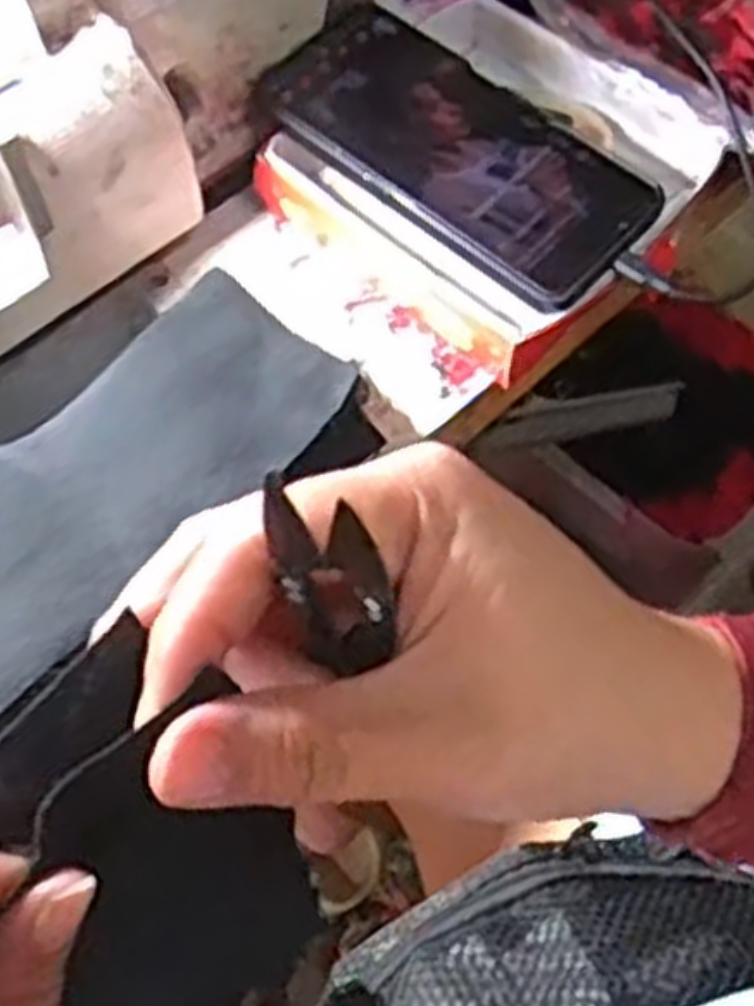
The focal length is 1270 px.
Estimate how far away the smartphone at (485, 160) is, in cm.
51.9
